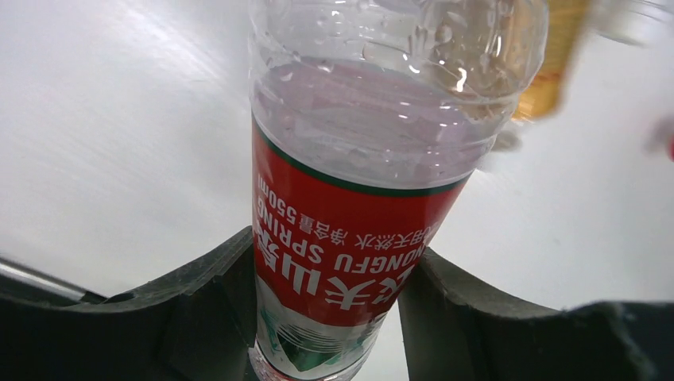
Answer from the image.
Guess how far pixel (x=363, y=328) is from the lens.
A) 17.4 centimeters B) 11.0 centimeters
B)
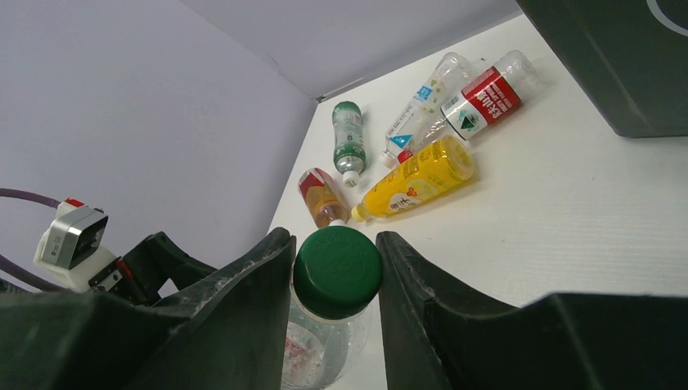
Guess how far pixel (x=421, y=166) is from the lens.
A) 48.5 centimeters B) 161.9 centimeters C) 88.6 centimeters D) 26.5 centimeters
A)
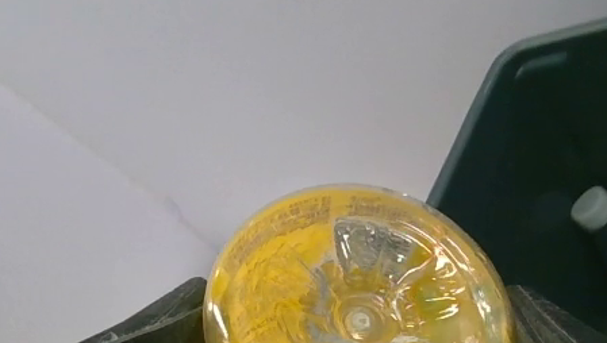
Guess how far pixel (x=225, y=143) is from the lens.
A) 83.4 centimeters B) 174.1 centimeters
A)
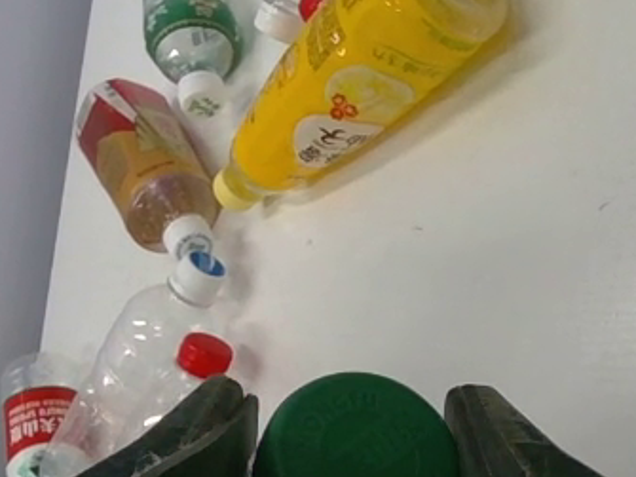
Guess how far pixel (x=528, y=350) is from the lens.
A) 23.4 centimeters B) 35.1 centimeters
B)
